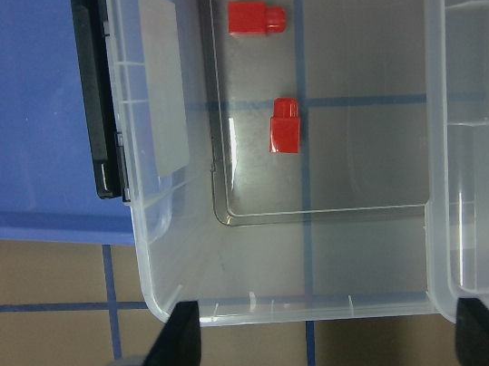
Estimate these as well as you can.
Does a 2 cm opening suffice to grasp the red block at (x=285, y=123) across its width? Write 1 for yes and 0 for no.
0
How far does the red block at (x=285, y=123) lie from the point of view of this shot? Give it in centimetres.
roughly 43.9 cm
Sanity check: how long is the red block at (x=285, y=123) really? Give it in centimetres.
roughly 5.9 cm
